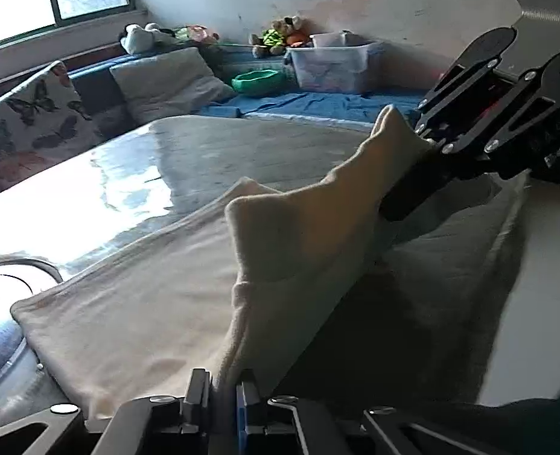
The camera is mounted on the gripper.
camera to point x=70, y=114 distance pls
It's about 6.3 feet away.

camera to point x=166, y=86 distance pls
It's about 7.6 feet away.

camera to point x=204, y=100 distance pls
It's about 7.7 feet away.

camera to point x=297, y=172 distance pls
It's about 1.8 feet away.

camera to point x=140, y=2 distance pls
It's about 10.1 feet away.

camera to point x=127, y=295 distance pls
It's about 1.1 feet away.

